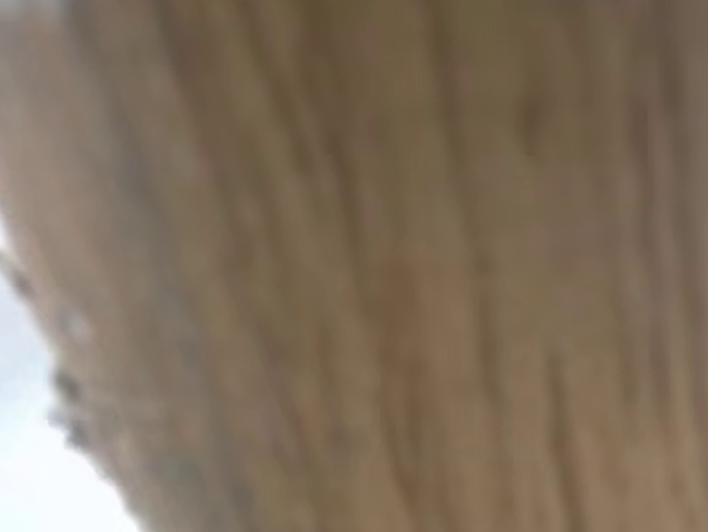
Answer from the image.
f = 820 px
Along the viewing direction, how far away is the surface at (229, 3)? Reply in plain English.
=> From the viewpoint of this photo, the surface at (229, 3) is 49mm away.
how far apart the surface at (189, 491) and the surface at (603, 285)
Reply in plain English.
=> The distance separating the surface at (189, 491) and the surface at (603, 285) is roughly 33mm.
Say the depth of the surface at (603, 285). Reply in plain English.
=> In this image, the depth of the surface at (603, 285) is roughly 53mm.
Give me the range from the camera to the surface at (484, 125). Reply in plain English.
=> The surface at (484, 125) sits 50mm from the camera.
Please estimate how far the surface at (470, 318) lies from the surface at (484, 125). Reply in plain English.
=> The vector from the surface at (470, 318) to the surface at (484, 125) has a length of 13mm.
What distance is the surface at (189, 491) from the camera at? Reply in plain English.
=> Seen from the camera, the surface at (189, 491) lies at a depth of 61mm.
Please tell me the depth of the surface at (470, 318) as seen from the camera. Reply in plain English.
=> Relative to the camera, the surface at (470, 318) sits at a depth of 54mm.
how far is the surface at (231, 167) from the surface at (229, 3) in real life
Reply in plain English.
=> In the real scene, the surface at (229, 3) and the surface at (231, 167) are separated by 10mm, point to point.
